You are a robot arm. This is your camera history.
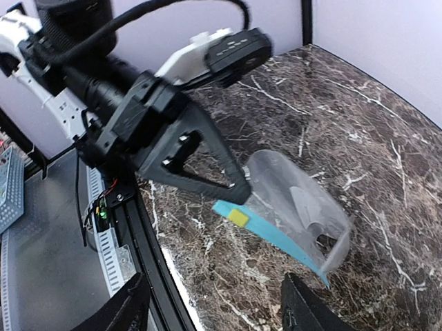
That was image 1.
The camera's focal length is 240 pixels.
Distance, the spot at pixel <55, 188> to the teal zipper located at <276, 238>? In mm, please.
roughly 623 mm
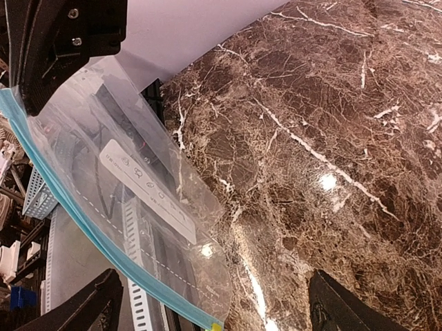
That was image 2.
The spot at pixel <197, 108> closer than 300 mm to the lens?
no
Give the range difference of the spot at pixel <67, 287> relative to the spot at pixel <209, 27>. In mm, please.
roughly -121 mm
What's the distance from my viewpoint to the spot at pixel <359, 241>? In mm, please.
roughly 199 mm
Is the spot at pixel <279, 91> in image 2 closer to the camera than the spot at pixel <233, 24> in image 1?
yes
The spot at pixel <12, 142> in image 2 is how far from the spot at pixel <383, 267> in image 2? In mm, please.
roughly 3500 mm
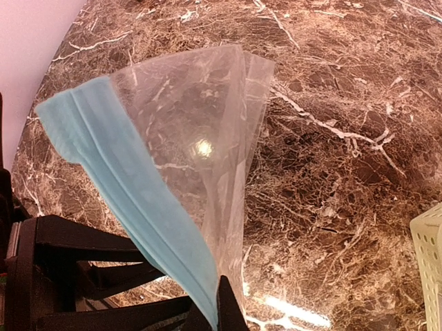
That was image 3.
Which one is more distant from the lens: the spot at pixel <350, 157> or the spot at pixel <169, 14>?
the spot at pixel <169, 14>
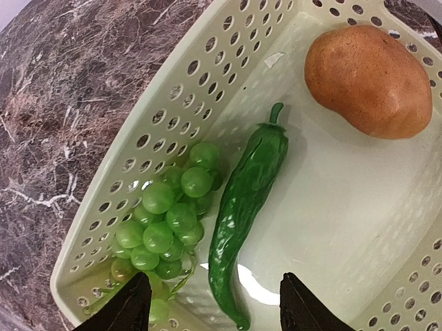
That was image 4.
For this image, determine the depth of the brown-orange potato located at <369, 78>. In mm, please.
roughly 104 mm
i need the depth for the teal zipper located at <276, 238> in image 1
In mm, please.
roughly 180 mm
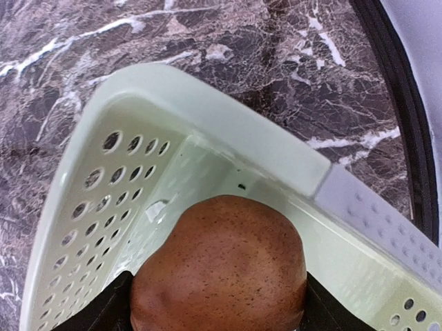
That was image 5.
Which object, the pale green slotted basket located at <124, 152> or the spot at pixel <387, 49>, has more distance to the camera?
the spot at pixel <387, 49>
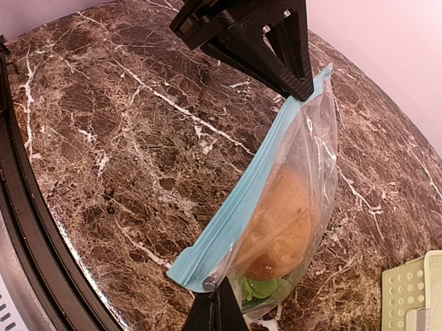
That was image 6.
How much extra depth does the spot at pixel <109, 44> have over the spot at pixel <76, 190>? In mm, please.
roughly 131 mm
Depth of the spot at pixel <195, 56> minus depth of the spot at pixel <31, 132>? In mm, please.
roughly 129 mm
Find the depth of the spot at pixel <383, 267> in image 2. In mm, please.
roughly 172 mm
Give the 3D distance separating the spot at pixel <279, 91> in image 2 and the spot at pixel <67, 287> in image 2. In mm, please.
roughly 589 mm
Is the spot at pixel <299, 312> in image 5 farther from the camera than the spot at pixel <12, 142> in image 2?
no
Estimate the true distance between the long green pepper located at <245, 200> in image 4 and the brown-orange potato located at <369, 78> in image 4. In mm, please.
roughly 101 mm
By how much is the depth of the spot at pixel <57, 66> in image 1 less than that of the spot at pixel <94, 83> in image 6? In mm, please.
126 mm
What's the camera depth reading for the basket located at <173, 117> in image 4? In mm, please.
roughly 125 mm
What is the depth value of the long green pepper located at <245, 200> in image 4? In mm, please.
roughly 139 mm
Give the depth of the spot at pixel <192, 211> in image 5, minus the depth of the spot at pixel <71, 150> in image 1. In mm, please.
-553 mm
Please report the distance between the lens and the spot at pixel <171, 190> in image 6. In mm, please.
roughly 251 mm
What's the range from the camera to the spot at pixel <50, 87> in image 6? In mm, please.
roughly 288 mm
